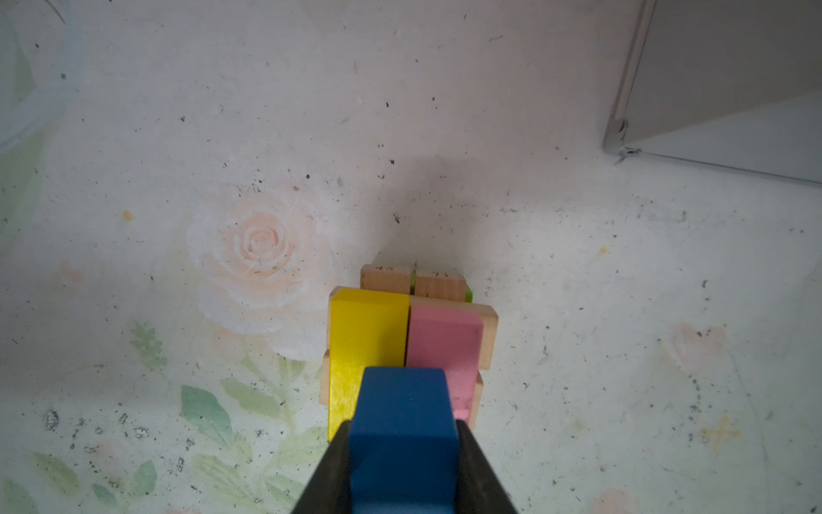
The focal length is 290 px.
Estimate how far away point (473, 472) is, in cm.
7.0
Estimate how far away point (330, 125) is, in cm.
16.7
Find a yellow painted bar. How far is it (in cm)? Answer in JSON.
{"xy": [366, 315], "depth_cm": 11.0}
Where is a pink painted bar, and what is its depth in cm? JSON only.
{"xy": [443, 330], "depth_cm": 11.1}
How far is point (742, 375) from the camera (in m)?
0.186
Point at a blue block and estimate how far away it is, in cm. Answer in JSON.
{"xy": [403, 440], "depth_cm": 7.8}
